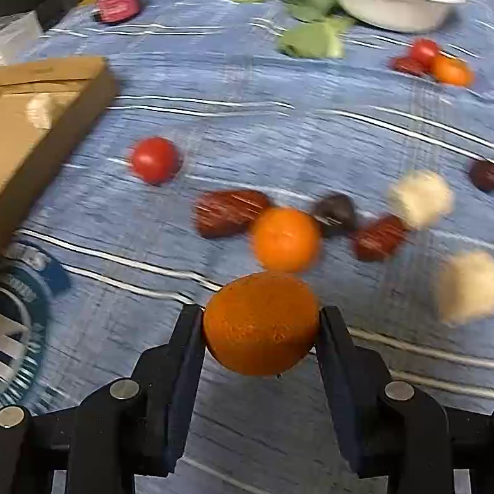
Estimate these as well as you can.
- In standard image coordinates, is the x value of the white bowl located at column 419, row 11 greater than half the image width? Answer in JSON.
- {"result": "yes"}
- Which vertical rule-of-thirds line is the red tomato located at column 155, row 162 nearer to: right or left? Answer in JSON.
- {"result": "left"}
